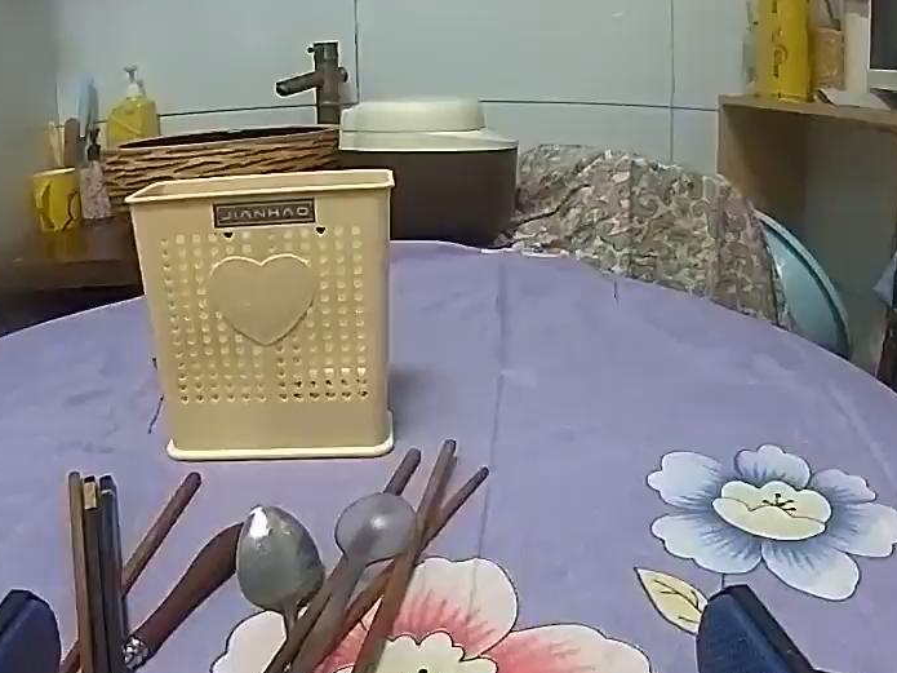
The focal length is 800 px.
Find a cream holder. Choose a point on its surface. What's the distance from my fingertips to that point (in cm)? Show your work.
Where the fingertips would meet: at (383, 587), depth ≈ 12.9 cm
Cream holder: at (266, 311), depth ≈ 42.3 cm
Ahead = object depth − fingertip depth = 42.3 − 12.9 = 29.4 cm
Right of the fingertips ≈ -6.0 cm
Down from the fingertips ≈ -6.7 cm
Straight-line distance = √(ahead² + right² + down²) = √(29.4² + (-6.0)² + (-6.7)²) = 30.7 cm
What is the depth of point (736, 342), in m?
0.596
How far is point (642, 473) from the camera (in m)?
0.418
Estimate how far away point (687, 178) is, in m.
0.987
